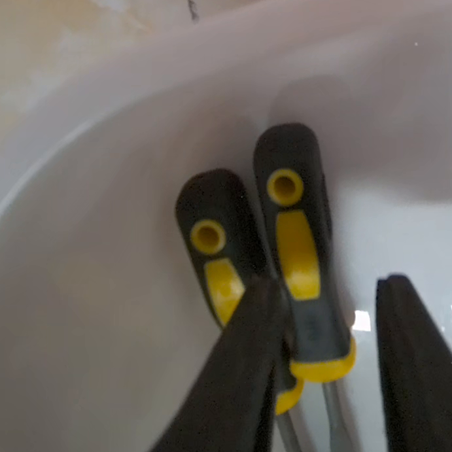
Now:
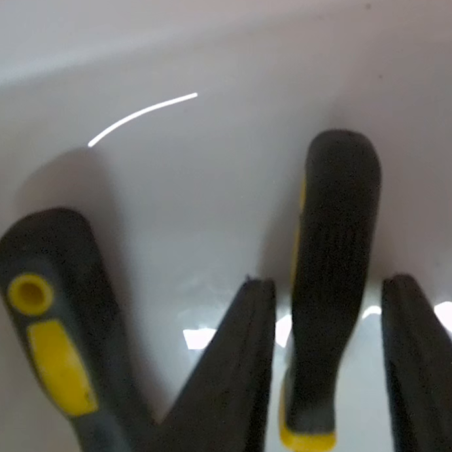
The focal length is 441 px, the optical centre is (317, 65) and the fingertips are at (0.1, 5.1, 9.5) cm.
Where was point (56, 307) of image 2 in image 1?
[228, 247]
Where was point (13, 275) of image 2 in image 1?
[194, 221]
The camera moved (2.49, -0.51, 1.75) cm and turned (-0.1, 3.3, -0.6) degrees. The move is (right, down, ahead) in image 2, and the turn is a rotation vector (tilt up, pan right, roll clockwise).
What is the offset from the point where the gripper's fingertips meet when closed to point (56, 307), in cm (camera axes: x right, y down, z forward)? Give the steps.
In image 1: (228, 247)
Lens distortion: small
Corrected for the turn = (228, 247) rotated by (0.1, -3.3, 0.6) degrees = (199, 247)
Shift in x = 199 - 56 = 143 px
Pixels from centre = 199 - 317 = -118 px
Depth = (focal length * move right - pixels from centre * move ahead) / shift = (441 * 2.49 - (-118) * 1.75) / 143 = (1098.09 - (-206.5)) / 143 = 1304.59 / 143 = 9.1 cm
Right of the camera: about -5.4 cm
Down from the camera: about 4.7 cm
From the fingertips = (right, down, depth) - fingertips = (-5.4, 4.7, 9.1) - (0.1, 5.1, 9.5) = (-5.5, -0.4, -0.4) cm
Between the fingers? no
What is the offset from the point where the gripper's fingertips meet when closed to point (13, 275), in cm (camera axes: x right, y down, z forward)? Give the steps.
In image 1: (194, 221)
Lens distortion: small
Corrected for the turn = (194, 221) rotated by (0.1, -3.3, 0.6) degrees = (165, 222)
Shift in x = 165 - 13 = 152 px
Pixels from centre = 165 - 317 = -152 px
Depth = (focal length * move right - pixels from centre * move ahead) / shift = (441 * 2.49 - (-152) * 1.75) / 152 = (1098.09 - (-266)) / 152 = 1364.09 / 152 = 9.0 cm
Right of the camera: about -6.2 cm
Down from the camera: about 4.0 cm
From the fingertips = (right, down, depth) - fingertips = (-6.2, 4.0, 9.0) - (0.1, 5.1, 9.5) = (-6.3, -1.1, -0.5) cm
Between the fingers? no
